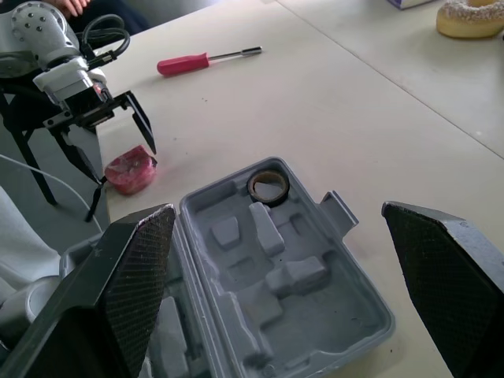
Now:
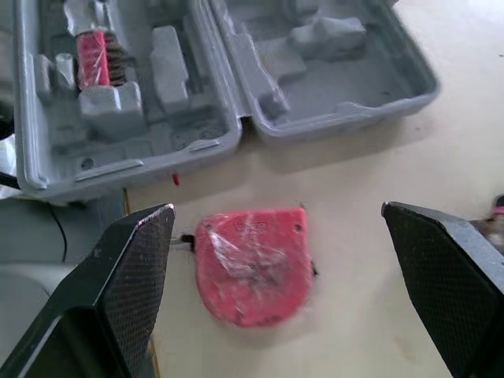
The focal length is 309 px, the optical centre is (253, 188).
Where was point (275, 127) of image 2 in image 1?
out of view
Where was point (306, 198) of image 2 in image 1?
out of view
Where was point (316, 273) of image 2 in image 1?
out of view
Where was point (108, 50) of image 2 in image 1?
hidden
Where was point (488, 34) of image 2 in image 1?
hidden
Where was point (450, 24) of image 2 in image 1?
hidden
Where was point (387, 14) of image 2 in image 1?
[340, 247]
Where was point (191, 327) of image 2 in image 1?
out of view
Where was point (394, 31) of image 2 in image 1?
[349, 262]
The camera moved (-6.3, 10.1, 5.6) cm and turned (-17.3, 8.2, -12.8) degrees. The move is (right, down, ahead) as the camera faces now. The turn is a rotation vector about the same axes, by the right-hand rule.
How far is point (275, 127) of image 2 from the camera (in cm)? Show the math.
Same point in image 1: out of view, so can't triangulate
Depth ≈ 17.6 cm
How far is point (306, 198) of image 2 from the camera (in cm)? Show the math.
Same point in image 1: out of view, so can't triangulate
Depth ≈ 17.5 cm
